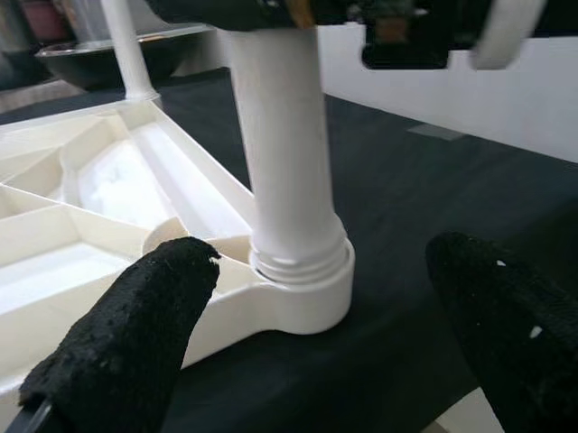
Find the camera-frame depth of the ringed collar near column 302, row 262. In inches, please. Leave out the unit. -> 7.2
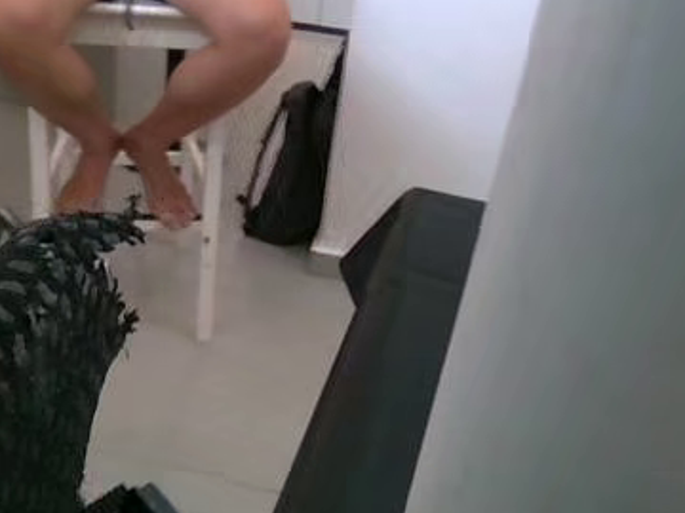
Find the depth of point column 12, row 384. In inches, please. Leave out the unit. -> 2.5
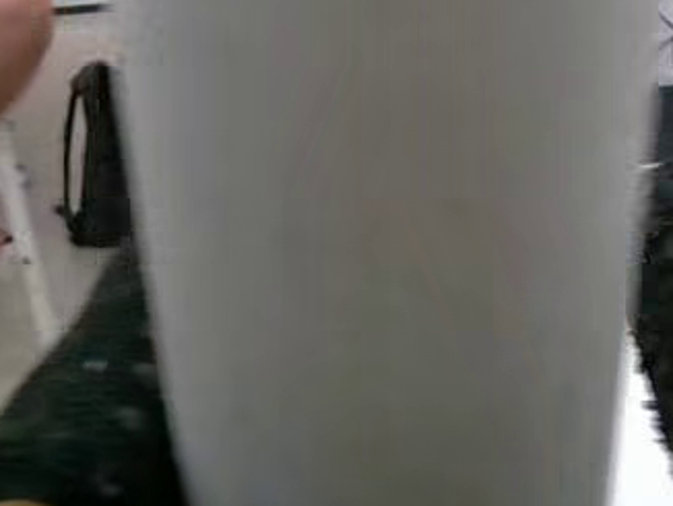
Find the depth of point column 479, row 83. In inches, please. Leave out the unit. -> 2.0
